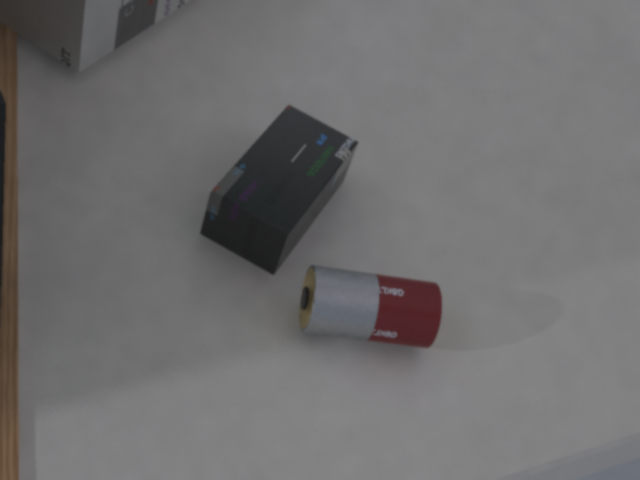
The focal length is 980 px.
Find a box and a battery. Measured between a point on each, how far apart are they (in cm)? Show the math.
Box: pixel (278, 189), depth ≈ 38.7 cm
Battery: pixel (370, 307), depth ≈ 36.5 cm
Offset across the image ≈ 5.7 cm
Depth offset = 38.7 − 36.5 = 2.2 cm
Distance = √(offset across the image² + depth offset²) = √(5.7² + 2.2²) = 6.1 cm
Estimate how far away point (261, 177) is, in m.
0.389
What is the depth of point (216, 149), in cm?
43.2
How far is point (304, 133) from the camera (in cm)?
41.3
